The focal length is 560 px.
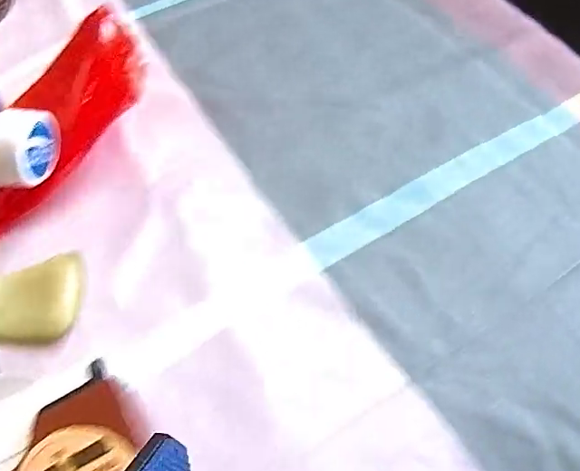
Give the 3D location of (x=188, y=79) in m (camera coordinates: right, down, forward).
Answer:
(-0.054, -0.080, 0.278)

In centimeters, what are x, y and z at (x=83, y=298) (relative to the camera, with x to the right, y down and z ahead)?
(-8.3, 2.3, 21.0)

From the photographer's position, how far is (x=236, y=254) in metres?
0.22

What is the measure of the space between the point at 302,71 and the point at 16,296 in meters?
0.17

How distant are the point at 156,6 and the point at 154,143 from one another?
4.86 inches

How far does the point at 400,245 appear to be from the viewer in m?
0.21

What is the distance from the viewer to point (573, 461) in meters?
0.16

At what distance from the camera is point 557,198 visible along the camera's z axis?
8.78 inches

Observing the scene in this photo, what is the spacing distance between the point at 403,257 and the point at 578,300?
72mm

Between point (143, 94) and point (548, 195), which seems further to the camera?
point (143, 94)

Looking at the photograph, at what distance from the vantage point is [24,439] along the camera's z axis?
0.514ft

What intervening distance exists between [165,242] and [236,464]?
0.09 metres

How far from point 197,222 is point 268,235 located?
0.101 feet

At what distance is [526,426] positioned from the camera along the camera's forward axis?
16.9cm

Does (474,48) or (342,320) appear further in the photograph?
(474,48)

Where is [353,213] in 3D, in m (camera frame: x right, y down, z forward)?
(0.026, -0.009, 0.223)

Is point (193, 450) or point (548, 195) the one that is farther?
point (548, 195)

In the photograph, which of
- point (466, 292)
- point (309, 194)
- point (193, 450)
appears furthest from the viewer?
point (309, 194)

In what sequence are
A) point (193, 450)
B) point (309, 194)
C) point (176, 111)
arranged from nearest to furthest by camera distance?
point (193, 450), point (309, 194), point (176, 111)

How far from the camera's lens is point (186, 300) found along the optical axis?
0.21 metres

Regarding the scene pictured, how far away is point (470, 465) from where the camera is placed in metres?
0.16

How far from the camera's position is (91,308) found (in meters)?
0.21

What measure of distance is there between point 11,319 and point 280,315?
0.11 m
